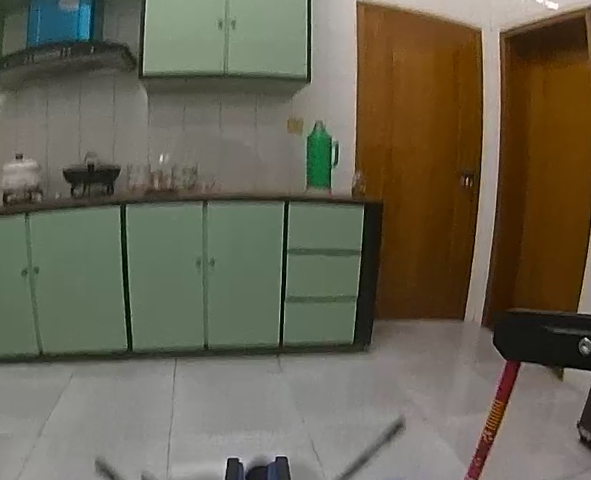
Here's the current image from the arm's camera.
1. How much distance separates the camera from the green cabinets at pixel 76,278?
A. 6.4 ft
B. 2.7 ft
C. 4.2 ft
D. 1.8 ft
A. 6.4 ft
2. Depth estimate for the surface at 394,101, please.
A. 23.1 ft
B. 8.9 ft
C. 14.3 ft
B. 8.9 ft
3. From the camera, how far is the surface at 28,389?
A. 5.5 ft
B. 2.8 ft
A. 5.5 ft
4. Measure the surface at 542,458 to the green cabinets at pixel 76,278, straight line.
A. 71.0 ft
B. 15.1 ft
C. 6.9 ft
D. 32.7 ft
C. 6.9 ft
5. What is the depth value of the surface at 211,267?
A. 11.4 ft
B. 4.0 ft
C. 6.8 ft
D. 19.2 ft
C. 6.8 ft
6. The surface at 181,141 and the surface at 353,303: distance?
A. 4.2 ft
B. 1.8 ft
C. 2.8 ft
A. 4.2 ft
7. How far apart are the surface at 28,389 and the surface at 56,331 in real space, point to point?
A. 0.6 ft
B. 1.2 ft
B. 1.2 ft
